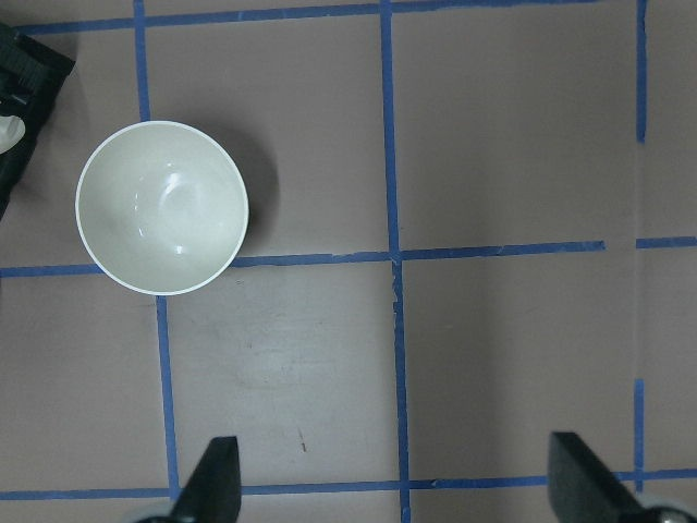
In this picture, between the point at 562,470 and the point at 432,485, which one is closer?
the point at 562,470

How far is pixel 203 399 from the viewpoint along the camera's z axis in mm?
523

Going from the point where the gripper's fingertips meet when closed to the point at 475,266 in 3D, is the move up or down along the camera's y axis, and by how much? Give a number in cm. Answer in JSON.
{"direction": "up", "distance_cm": 5.5}

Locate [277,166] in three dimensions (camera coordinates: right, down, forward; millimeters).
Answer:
(-74, -97, 502)

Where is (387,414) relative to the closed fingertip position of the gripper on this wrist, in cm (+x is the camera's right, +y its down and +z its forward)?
(2.4, 9.8, 36.0)

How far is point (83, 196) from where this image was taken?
44.1cm

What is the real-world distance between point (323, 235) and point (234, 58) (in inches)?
7.62

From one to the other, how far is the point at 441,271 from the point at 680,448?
307 mm

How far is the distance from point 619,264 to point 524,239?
9.7 cm

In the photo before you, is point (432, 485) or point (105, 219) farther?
point (432, 485)

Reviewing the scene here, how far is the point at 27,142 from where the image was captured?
1.618 feet

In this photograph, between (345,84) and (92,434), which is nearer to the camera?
(345,84)

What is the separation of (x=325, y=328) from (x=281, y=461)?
148 mm

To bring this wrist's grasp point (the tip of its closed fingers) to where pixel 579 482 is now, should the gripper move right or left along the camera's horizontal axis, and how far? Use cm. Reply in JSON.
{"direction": "right", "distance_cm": 4.4}

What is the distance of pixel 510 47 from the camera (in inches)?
19.12

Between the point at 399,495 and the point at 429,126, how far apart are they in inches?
14.87

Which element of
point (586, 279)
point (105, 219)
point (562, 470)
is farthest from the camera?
point (586, 279)

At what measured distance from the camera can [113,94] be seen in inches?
19.68

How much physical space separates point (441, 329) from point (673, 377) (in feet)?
0.787

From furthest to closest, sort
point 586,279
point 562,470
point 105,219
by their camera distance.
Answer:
point 586,279 → point 105,219 → point 562,470

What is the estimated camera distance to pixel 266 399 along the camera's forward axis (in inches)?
20.54

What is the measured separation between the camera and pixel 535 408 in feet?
1.692

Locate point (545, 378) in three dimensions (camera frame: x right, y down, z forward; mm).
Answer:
(197, 117, 513)

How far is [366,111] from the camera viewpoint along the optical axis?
0.494 meters

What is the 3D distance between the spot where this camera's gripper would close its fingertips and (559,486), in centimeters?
5.0

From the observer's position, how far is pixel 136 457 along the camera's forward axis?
0.530 m

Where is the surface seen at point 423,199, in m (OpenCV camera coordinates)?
(0.071, -0.063, 0.500)
